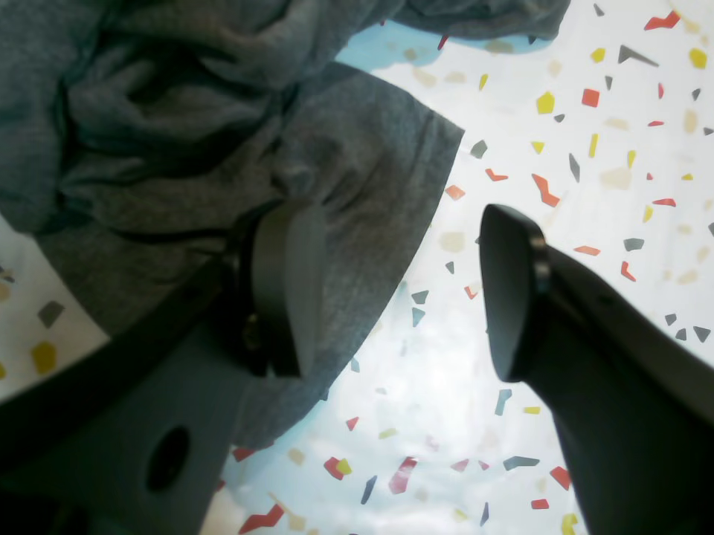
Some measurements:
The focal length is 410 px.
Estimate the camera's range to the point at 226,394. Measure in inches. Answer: Roughly 3.4 inches.
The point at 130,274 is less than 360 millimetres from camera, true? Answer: yes
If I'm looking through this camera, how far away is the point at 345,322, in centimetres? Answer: Close to 20.0 centimetres.
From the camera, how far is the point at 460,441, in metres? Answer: Estimated at 0.206 metres.
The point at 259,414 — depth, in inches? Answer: It's roughly 7.6 inches from the lens.
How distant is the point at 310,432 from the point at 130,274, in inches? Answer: Around 4.4 inches, point to point.
